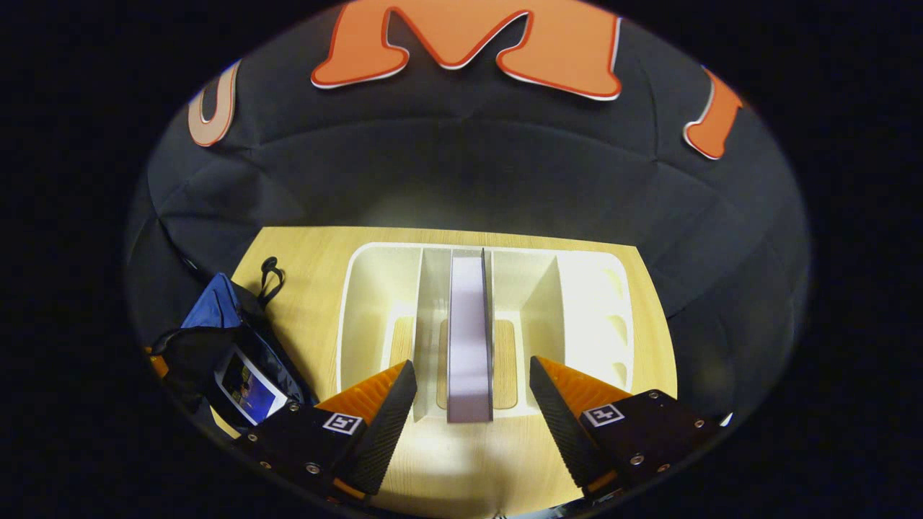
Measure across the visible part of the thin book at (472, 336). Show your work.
Actual span ≈ 3.2 cm
Edges: (448, 336), (492, 336)
Span in the image = 492 - 448 = 44 px
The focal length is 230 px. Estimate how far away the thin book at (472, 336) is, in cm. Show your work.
Depth = focal length · actual span / span in the image = 230 · 3.2 / 44 = 16.7 cm
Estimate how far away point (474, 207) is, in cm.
43.3
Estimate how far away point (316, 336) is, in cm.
36.9
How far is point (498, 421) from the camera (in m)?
0.301
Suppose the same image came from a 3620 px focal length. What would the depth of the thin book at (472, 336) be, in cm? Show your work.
Depth = focal length · actual span / span in the image = 3620 · 3.2 / 44 = 263.3 cm
